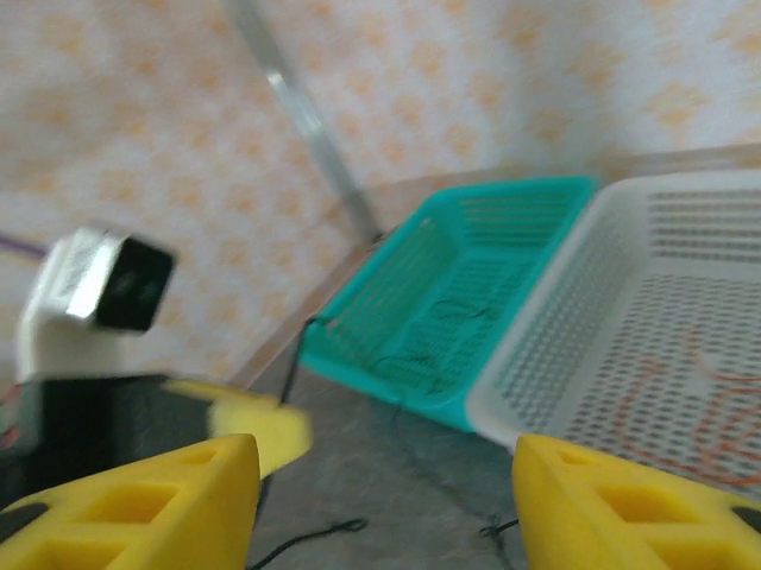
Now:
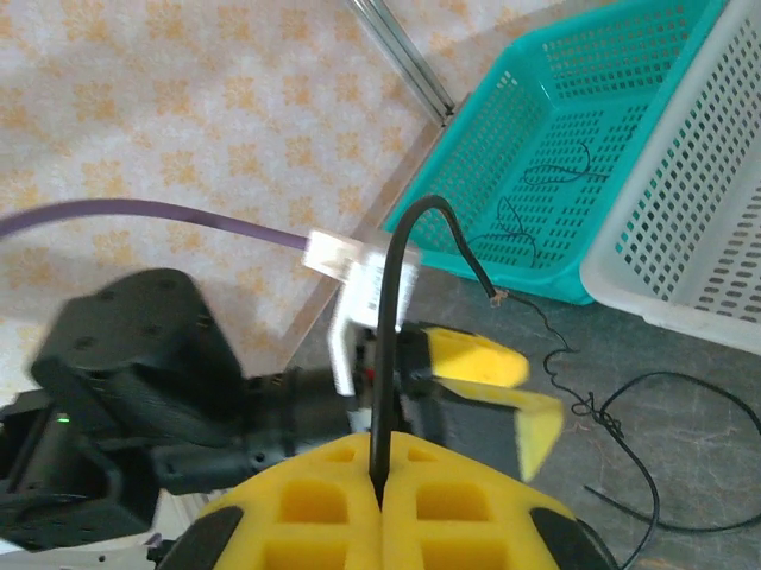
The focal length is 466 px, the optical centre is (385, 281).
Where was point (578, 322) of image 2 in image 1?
[466, 448]
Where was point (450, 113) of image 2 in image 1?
[377, 240]
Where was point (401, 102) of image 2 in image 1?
[335, 224]
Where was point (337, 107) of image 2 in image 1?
[275, 219]
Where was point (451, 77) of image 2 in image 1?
[382, 210]
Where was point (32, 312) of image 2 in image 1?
out of view
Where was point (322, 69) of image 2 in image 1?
[268, 184]
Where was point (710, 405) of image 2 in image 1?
hidden
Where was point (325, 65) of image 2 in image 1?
[270, 182]
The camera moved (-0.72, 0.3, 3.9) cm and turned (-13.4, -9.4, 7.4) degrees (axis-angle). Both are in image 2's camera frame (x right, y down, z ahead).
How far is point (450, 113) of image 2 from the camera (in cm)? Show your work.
In image 1: (377, 240)
Lens distortion: small
With the camera's turn undone = (377, 240) rotated by (13.4, 9.4, -7.4) degrees = (443, 121)
Disparity in y = 121 - 113 = 8 px, too small to triangulate
Depth by eye ≈ 86.6 cm
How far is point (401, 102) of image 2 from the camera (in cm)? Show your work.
In image 1: (335, 224)
Lens distortion: small
With the camera's turn undone = (335, 224) rotated by (13.4, 9.4, -7.4) degrees = (397, 111)
Disparity in y = 111 - 102 = 9 px, too small to triangulate
Depth by eye ≈ 84.8 cm
